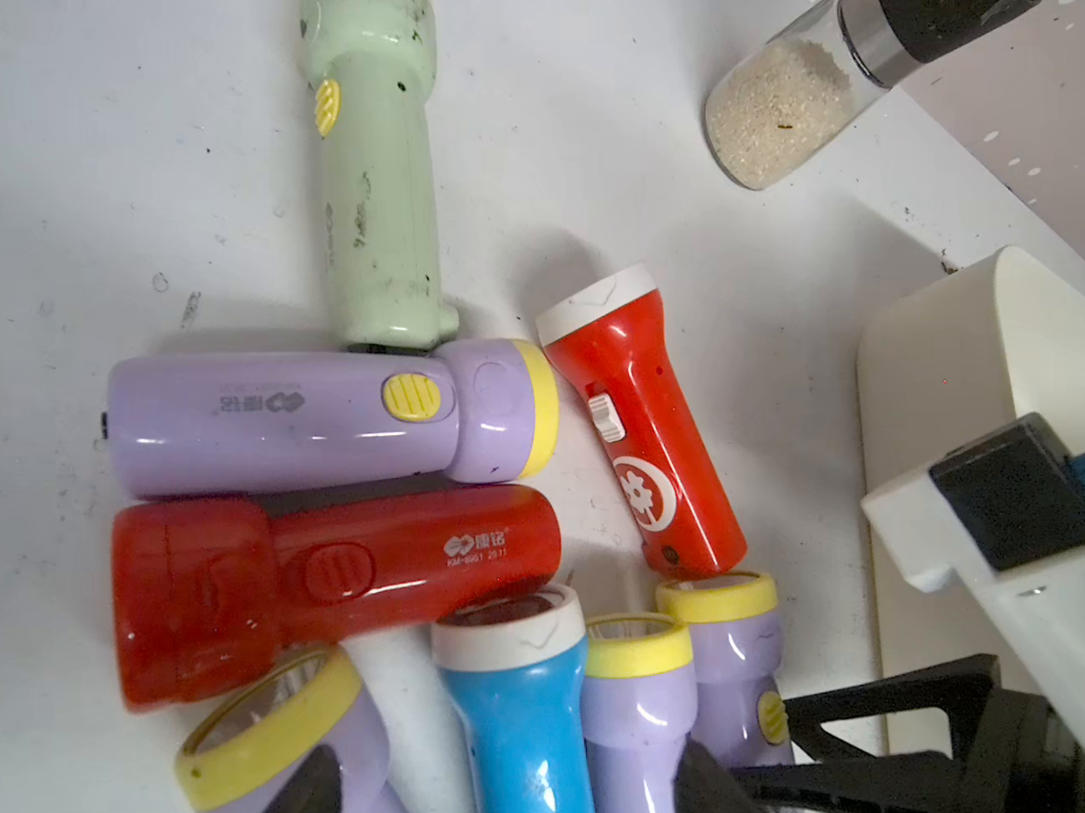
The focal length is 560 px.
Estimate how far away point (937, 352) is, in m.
0.293
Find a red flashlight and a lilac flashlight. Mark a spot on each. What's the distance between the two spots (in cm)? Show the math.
Red flashlight: at (234, 582), depth: about 12.6 cm
Lilac flashlight: at (217, 423), depth: about 13.6 cm
Gap in the image plane: about 3.5 cm
Depth gap = 13.6 - 12.6 = 1.0 cm
Distance = sqrt(gap in the image plane^2 + depth gap^2) = sqrt(3.5^2 + 1.0^2) = 3.6 cm
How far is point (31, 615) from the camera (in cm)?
14.2
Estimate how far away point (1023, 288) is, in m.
0.335
